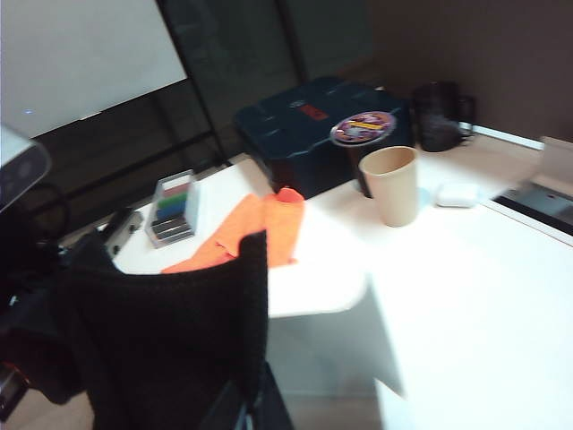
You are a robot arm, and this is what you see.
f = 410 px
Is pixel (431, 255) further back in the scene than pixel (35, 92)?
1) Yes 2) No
2
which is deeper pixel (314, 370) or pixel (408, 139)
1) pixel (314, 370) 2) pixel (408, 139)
2
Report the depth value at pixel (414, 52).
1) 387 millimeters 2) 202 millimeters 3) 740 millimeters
3
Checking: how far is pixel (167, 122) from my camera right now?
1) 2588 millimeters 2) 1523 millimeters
1
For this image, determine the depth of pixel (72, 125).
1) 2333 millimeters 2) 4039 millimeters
1
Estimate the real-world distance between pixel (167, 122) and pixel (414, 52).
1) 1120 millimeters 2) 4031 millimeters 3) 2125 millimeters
3
